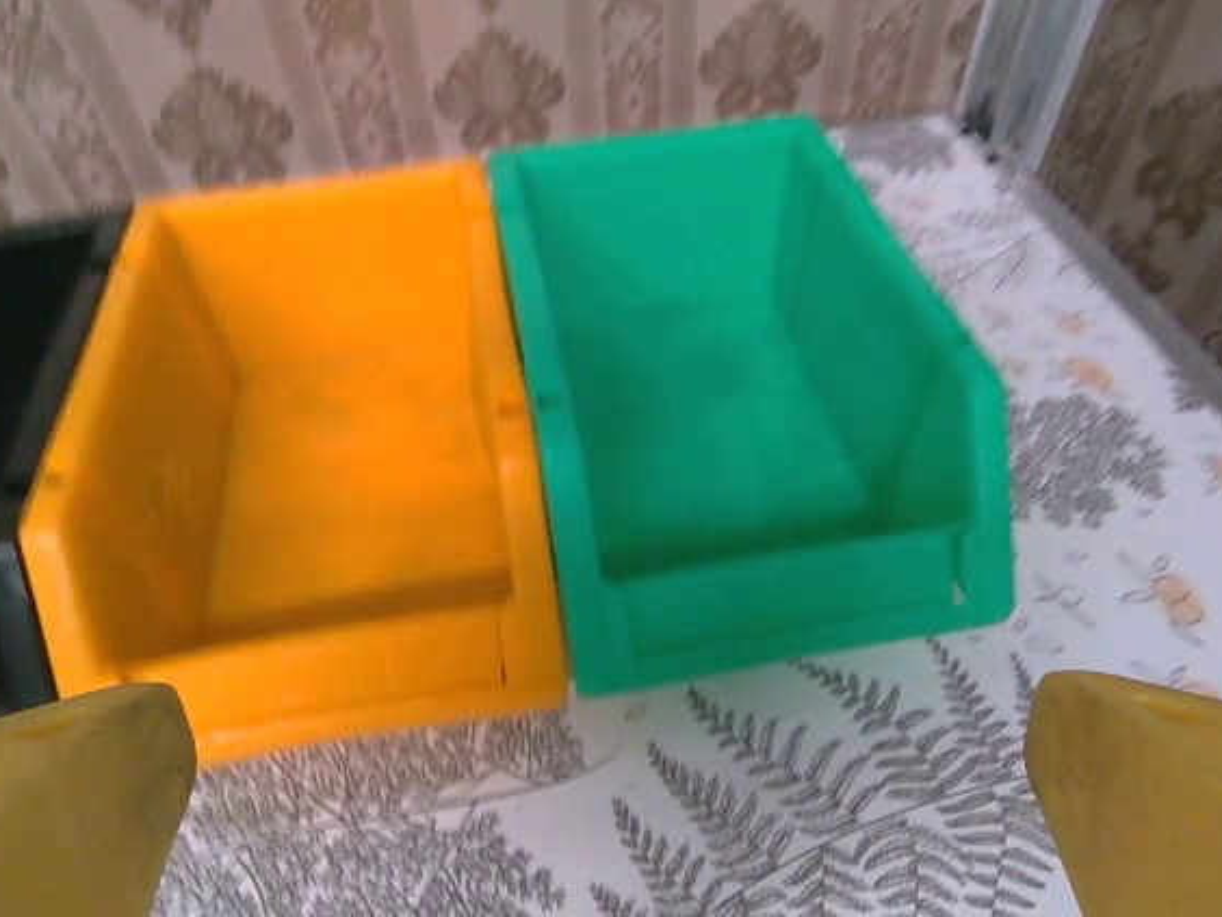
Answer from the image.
Query: Could you check if the yellow-orange bin located at (315, 441) is to the left or right of the green bin located at (746, 376) in this image?
Result: Left.
Query: Is the yellow-orange bin located at (315, 441) too wide to go between the gripper's fingers at their full opening of 10 inches?
Result: No.
Query: Given a 8 inches finger opening, is the green bin located at (746, 376) narrow enough?
Result: Yes.
